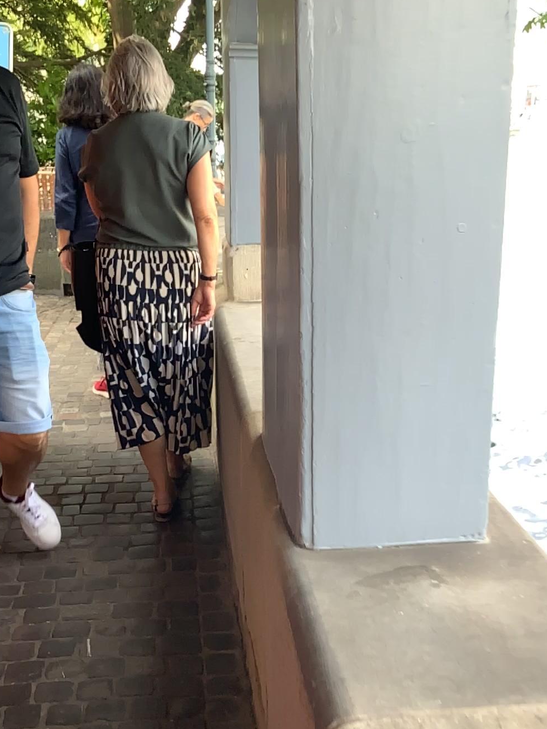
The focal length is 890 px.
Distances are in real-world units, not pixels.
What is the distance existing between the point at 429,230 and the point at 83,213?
1865mm

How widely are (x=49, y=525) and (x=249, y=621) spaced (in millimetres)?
1550

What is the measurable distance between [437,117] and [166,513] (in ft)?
7.35

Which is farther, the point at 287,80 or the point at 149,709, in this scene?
the point at 149,709

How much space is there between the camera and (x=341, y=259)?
135 cm

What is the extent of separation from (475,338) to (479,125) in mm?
322

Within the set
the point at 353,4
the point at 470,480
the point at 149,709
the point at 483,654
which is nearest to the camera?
the point at 483,654

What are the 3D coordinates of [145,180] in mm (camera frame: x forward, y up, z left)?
(2941, 616, 427)

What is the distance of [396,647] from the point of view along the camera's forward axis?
1189 mm

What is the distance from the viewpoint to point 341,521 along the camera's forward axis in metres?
1.45

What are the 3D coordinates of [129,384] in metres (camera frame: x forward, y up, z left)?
(3.12, -0.07, 0.51)

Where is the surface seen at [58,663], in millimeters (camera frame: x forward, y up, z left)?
(2324, -793, 571)

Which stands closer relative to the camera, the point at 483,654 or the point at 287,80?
the point at 483,654

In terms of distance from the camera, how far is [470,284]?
1.39 meters

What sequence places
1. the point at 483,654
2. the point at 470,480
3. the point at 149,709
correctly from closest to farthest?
1. the point at 483,654
2. the point at 470,480
3. the point at 149,709

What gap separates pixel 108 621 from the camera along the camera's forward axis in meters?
2.53

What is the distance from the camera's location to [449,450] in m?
1.46

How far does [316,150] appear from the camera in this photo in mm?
1326

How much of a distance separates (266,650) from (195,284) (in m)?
1.82

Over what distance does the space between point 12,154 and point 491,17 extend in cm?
151

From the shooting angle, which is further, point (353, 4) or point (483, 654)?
point (353, 4)

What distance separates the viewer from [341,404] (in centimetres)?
141

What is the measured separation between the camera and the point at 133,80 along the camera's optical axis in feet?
9.61
